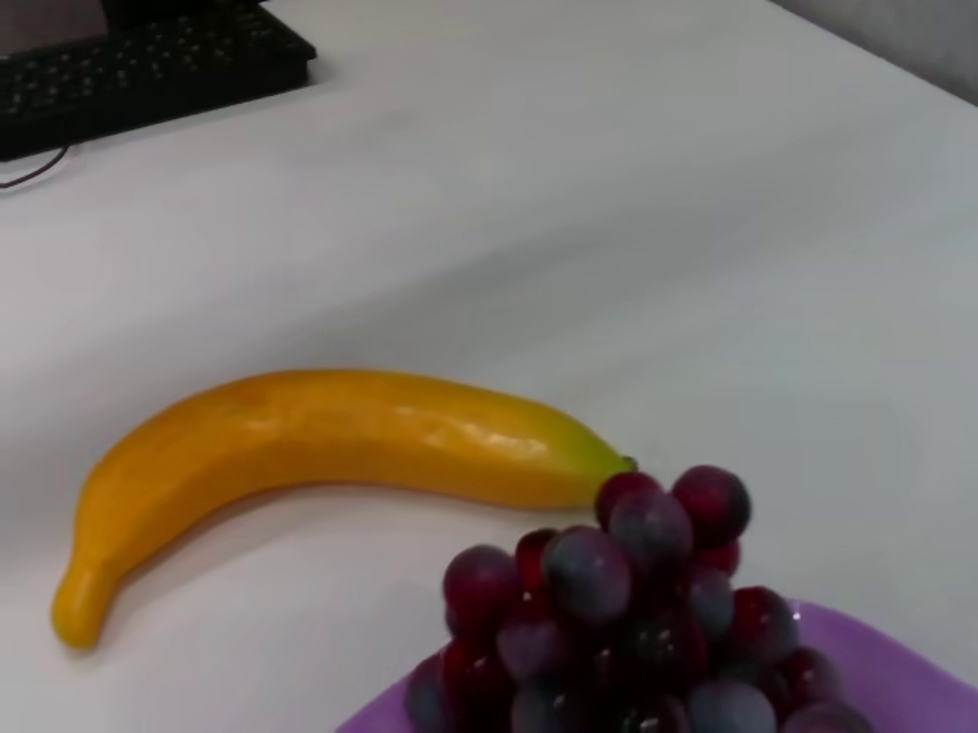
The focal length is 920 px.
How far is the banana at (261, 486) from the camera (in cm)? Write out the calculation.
Real span: about 15.8 cm
Endpoints: (73, 540), (548, 406)
Apparent span = sqrt((548 - 73)^2 + (540 - 406)^2) = 494 px
Depth = focal length * real span / apparent span = 920 * 15.8 / 494 = 29.4 cm
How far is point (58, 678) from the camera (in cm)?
28.2
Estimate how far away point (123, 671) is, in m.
0.283
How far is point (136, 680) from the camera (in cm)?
28.1
